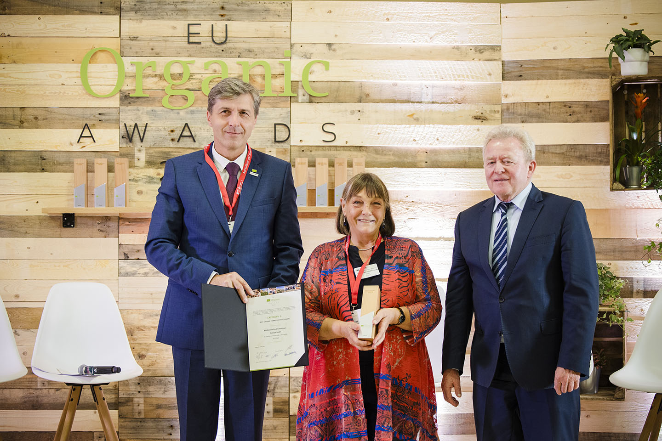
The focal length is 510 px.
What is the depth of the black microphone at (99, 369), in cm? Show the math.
Edges: (78, 369), (120, 371)
Physical size across the view ~ 22.5 cm
Size in the image = sqrt((120 - 78)**2 + (371 - 369)**2) = 42 px
Depth = focal length * physical size / size in the image = 510 * 22.5 / 42 = 273.2 cm
